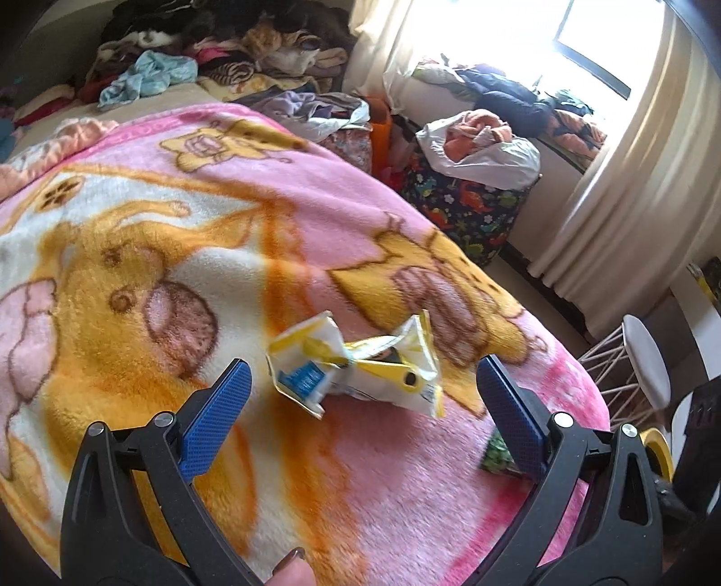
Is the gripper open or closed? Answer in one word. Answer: Open
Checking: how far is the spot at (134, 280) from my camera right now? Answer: 6.0 in
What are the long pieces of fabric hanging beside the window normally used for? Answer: Blocking light and giving privacy
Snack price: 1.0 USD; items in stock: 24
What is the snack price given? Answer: The snack price is 1.0 USD.
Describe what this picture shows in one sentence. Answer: An open gripper is held over a crumpled yellow-and-white wrapper on a colorful blanket with cartoon animals, in a room with piles of clothes and a bright window.
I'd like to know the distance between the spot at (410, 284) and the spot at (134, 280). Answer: 8.3 in
